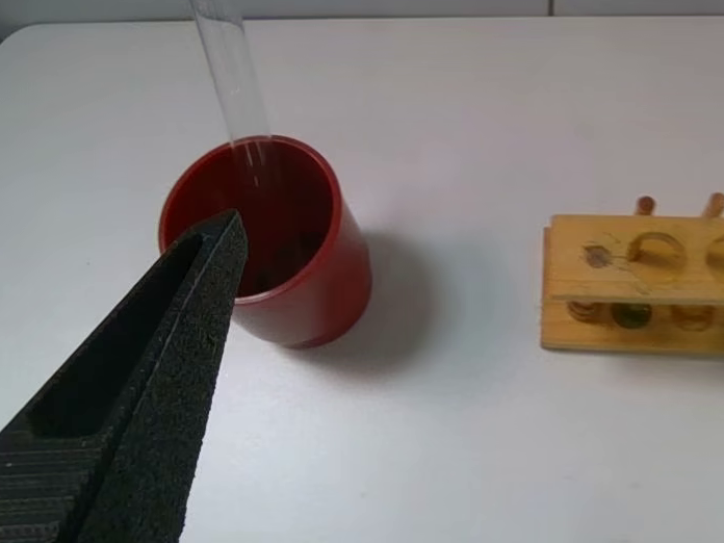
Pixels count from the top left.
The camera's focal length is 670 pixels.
Which has the lower depth value, point (666, 537) or point (416, 430)?
Answer:
point (666, 537)
Any idea how far point (641, 79) is from point (338, 49)? A rough figure will do.
Answer:
about 20 centimetres
Which is the more distant of point (338, 49) and point (332, 198)?
Answer:
point (338, 49)
What's the straight distance from point (507, 54) over to point (416, 430)? A rough figure will do.
Answer:
about 24 centimetres
Would you say point (507, 54) sits under 94 centimetres away from the camera? Answer yes or no.
Answer:
yes
Tell me how far into the scene point (641, 79) sits, measured from the camera. A rough figure will do.
Answer:
about 39 centimetres
